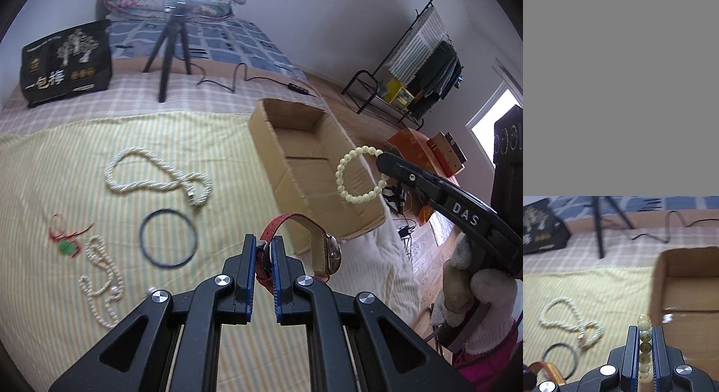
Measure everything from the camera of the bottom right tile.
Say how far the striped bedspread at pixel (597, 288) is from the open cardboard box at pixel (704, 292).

They're about 0.205 meters apart.

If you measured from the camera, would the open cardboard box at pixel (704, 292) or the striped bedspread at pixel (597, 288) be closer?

I'd say the open cardboard box.

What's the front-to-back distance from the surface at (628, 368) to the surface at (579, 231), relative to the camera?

It's 0.491 meters deeper.

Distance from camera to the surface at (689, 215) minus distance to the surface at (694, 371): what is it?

0.430 meters, approximately.

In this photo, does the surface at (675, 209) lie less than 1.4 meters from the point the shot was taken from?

yep

